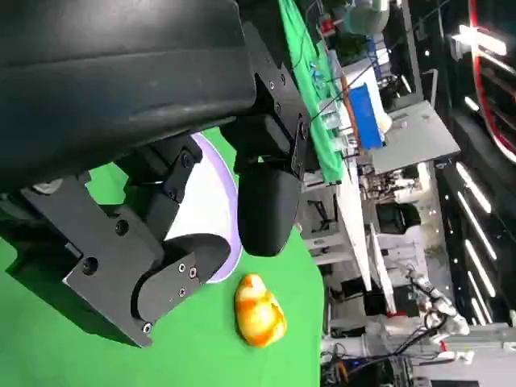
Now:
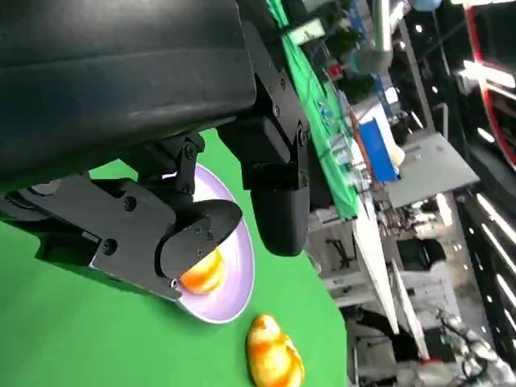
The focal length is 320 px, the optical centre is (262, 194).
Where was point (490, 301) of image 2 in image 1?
[456, 262]
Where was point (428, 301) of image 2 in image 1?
[400, 261]
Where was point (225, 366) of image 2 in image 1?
[215, 320]
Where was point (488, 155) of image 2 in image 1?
[471, 124]
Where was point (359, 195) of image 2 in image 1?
[344, 160]
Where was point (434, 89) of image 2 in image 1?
[427, 54]
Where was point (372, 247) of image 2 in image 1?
[353, 211]
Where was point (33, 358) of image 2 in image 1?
[46, 314]
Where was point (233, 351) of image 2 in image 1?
[223, 307]
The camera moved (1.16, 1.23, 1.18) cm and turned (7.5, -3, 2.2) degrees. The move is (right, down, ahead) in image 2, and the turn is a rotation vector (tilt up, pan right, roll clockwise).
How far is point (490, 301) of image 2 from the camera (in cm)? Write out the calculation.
Match in image 1: (456, 262)
Lens distortion: small
Corrected for the turn = (456, 262) rotated by (-7.5, 3, -2.2) degrees = (491, 302)
Parallax in x = 491 - 490 = 1 px, too small to triangulate
Depth by eye ≈ 412.9 cm
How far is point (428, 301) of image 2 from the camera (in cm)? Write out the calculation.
Match in image 1: (400, 261)
Lens distortion: small
Corrected for the turn = (400, 261) rotated by (-7.5, 3, -2.2) degrees = (429, 302)
Parallax in x = 429 - 428 = 1 px, too small to triangulate
Depth by eye ≈ 376.6 cm
